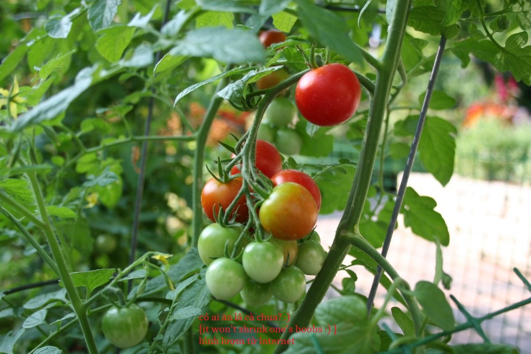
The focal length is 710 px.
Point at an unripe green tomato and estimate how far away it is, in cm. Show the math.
Position in the image: (125, 326)
Opposite edges: (101, 329), (148, 322)
Size in pixels = sqrt((148 - 101)**2 + (329 - 322)**2) = 48 px
Physical size ~ 2.7 cm
Distance from the camera = focal length * physical size / size in pixels = 710 * 2.7 / 48 = 39.9 cm
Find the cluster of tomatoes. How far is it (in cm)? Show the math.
Position in the image: (279, 230)
Opposite edges: (248, 303), (279, 152)
Size in pixels = sqrt((279 - 248)**2 + (303 - 152)**2) = 154 px
Physical size ~ 7.2 cm
Distance from the camera = focal length * physical size / size in pixels = 710 * 7.2 / 154 = 33.2 cm
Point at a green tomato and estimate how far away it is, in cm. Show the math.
Position in the image: (217, 241)
Opposite edges: (199, 255), (239, 224)
Size in pixels = sqrt((239 - 199)**2 + (255 - 224)**2) = 51 px
Physical size ~ 2.4 cm
Distance from the camera = focal length * physical size / size in pixels = 710 * 2.4 / 51 = 33.4 cm
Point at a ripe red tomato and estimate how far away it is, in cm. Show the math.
Position in the image: (328, 94)
Opposite edges: (299, 109), (357, 80)
Size in pixels = sqrt((357 - 299)**2 + (109 - 80)**2) = 65 px
Physical size ~ 3.1 cm
Distance from the camera = focal length * physical size / size in pixels = 710 * 3.1 / 65 = 33.9 cm
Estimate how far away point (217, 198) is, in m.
0.347
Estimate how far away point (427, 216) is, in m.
0.479
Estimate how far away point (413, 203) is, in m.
0.482
